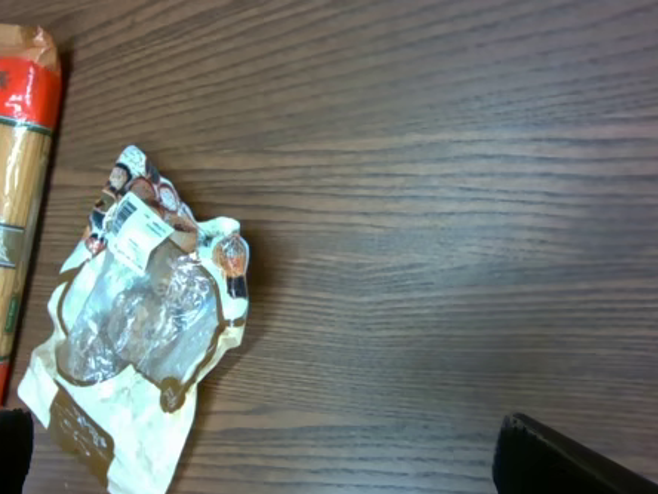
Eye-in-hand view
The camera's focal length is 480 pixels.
Operator: Which direction, left or right, aligns the end effector with the packet at 147,306? Return JSON.
Robot: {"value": "left"}
Operator: tcp to the packet at 147,306 along the approach axis, how far
Answer in cm. Return JSON.
Robot: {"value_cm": 19.1}
